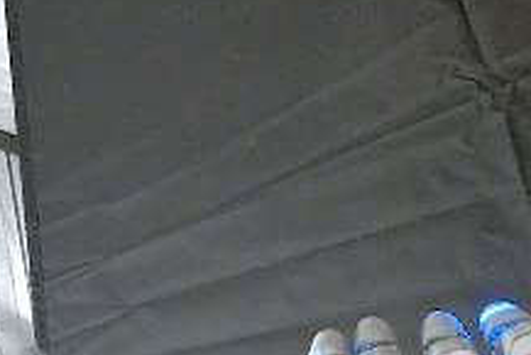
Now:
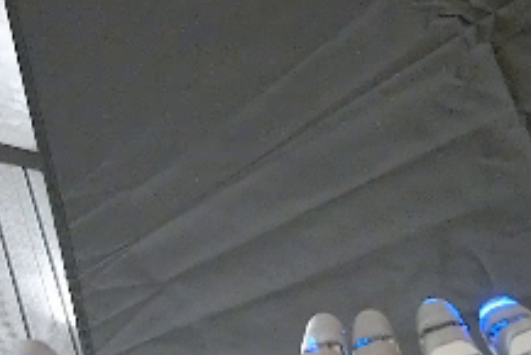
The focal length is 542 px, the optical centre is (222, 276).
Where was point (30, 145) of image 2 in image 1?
[14, 133]
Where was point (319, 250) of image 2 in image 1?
[300, 301]
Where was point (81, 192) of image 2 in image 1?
[57, 197]
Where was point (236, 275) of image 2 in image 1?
[209, 312]
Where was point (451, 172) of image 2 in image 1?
[448, 242]
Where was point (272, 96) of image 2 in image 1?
[270, 130]
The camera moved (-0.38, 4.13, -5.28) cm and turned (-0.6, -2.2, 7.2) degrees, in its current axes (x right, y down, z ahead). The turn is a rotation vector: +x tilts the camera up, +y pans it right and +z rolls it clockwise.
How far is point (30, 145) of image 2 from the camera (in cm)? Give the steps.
Same point in image 1: (14, 133)
Lens distortion: small, but non-square pixels can throw off triangulation
Estimated depth ~ 214.7 cm
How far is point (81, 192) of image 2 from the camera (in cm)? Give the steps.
Same point in image 1: (57, 197)
Lens distortion: small, but non-square pixels can throw off triangulation
Estimated depth ~ 103.1 cm
